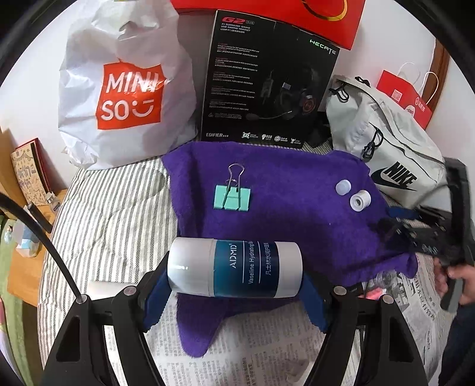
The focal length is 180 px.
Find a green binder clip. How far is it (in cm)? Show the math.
Position in the image: (230, 197)
Edge pixels: (216, 185), (248, 188)
Span in pixels = √((248 − 216)² + (188 − 185)²) = 32 px
True span ≈ 3.7 cm
Distance from the camera = focal length × true span ÷ span in pixels = 180 × 3.7 ÷ 32 = 20.8 cm
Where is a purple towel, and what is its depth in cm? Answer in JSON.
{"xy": [296, 204], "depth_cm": 24.3}
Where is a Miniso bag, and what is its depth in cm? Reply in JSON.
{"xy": [127, 97], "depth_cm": 15.1}
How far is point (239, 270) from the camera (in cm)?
8.7
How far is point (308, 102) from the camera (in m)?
0.269
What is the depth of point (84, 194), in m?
0.201
